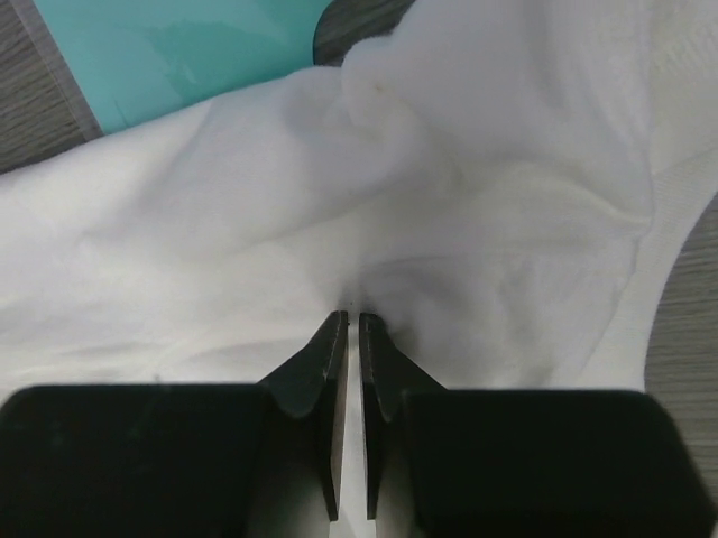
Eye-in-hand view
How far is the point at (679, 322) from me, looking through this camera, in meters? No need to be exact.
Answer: It's 0.12 m away.
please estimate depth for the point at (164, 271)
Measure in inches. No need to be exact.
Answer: Somewhere near 6 in.
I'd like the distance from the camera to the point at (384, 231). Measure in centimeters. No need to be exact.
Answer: The depth is 13 cm.
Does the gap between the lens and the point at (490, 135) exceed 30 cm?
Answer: No
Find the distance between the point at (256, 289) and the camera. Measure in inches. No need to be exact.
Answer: Roughly 6 in from the viewpoint.
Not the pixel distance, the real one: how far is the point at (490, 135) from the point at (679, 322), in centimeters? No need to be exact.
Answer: Approximately 7 cm.
